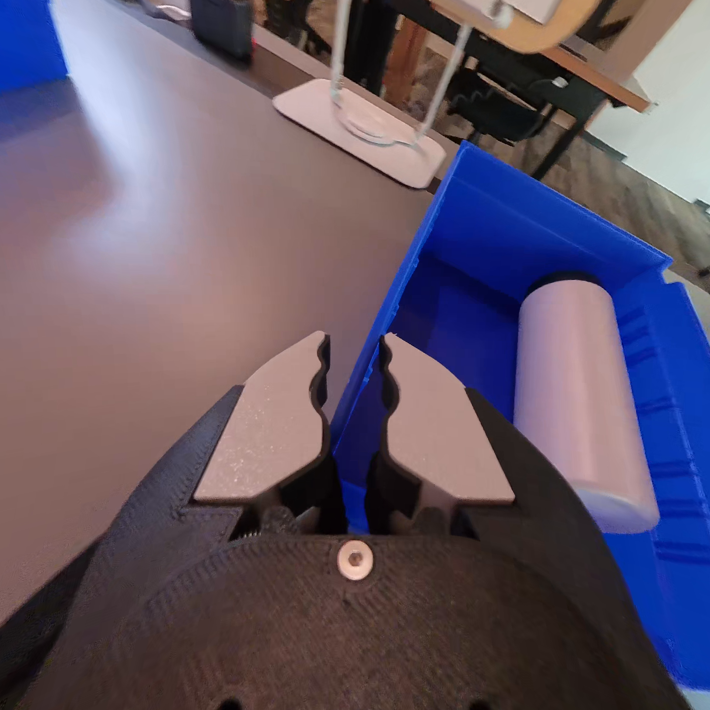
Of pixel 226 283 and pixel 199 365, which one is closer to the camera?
pixel 199 365

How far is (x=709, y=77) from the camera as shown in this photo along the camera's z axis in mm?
2771

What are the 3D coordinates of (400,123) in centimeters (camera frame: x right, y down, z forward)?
(7.0, -35.9, 46.2)

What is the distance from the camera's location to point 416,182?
0.392 m

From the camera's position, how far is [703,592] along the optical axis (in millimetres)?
158

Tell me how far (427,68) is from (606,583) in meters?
4.197

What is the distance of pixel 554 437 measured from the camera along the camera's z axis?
0.623ft

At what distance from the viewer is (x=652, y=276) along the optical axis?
0.267m

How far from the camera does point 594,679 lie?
0.039 m

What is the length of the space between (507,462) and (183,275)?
0.242m

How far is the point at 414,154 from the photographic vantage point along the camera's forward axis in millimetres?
431

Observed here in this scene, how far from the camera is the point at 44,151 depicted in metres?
0.242

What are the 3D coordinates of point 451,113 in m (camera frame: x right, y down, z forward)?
(0.544, -1.359, 1.677)

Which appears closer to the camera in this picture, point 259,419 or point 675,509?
point 259,419

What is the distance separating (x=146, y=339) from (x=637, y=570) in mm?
344

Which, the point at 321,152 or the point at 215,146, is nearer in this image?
the point at 215,146

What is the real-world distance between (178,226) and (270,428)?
9.57 inches

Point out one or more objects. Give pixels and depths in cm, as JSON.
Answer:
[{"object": "bottle", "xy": [572, 395], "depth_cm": 20.0}]
